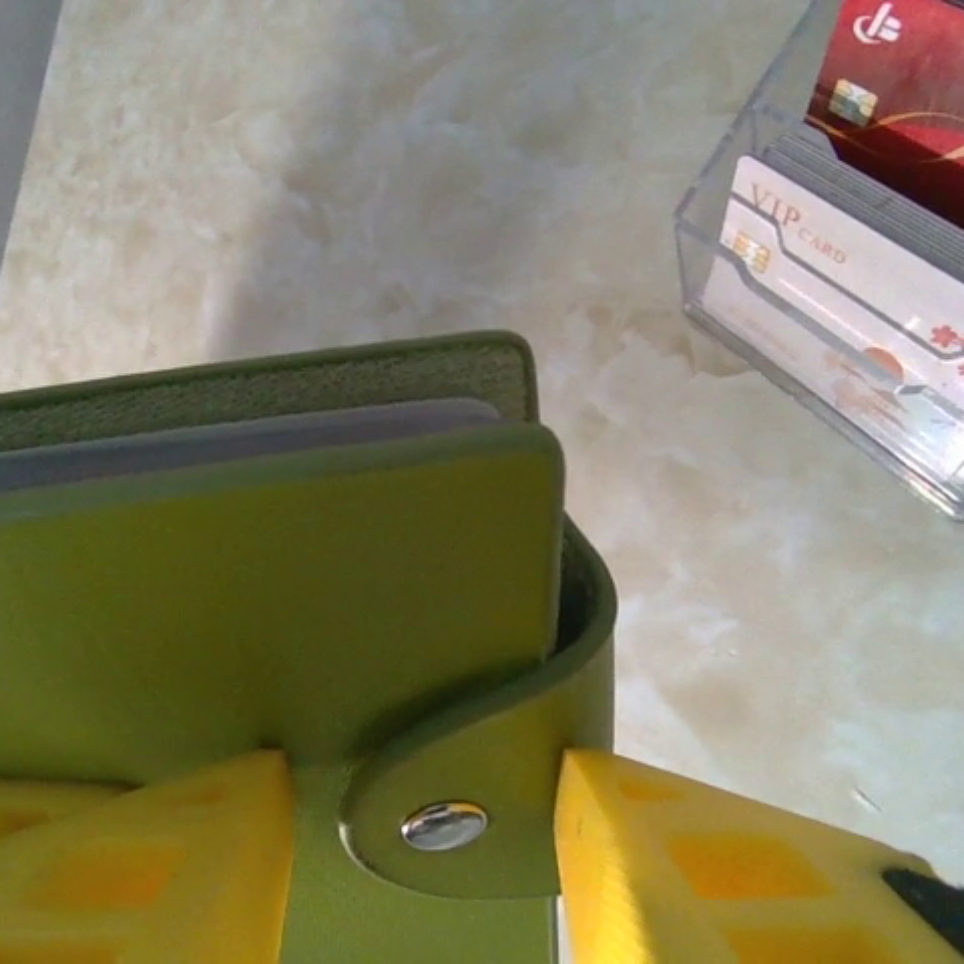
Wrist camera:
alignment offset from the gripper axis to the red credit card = right by 112 mm; up by 77 mm
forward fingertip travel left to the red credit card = 121 mm
